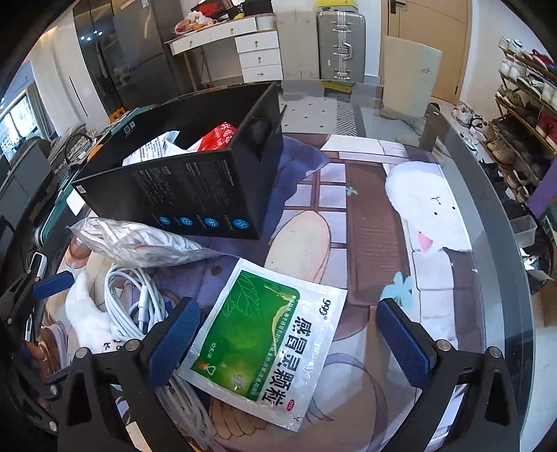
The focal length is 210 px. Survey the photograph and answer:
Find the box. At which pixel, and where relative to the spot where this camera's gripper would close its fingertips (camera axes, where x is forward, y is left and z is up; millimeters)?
[195, 187], offset (-21, 53, 66)

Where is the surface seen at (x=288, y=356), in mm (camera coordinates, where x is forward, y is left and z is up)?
(105, 0, -63)

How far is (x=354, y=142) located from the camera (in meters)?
0.207

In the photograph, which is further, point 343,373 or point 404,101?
point 404,101

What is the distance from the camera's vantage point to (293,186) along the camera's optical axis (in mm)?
174

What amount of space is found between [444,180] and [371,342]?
0.576 ft

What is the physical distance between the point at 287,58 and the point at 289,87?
1387 mm

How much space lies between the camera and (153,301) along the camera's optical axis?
4.62 inches

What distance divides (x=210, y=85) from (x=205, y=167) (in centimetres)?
246.6

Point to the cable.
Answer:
(132, 299)

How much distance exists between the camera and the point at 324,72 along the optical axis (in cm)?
124.9

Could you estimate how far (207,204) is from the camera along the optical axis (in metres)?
0.119

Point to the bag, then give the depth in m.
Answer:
(139,243), 0.105 m

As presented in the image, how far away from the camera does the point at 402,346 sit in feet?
0.249

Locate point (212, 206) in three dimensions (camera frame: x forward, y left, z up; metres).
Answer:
(0.121, 0.045, 0.021)

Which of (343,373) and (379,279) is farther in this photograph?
(379,279)

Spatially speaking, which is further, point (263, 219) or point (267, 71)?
point (267, 71)

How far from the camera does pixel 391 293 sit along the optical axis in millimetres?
119

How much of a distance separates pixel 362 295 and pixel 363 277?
0.45 inches

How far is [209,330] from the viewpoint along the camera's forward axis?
0.377ft
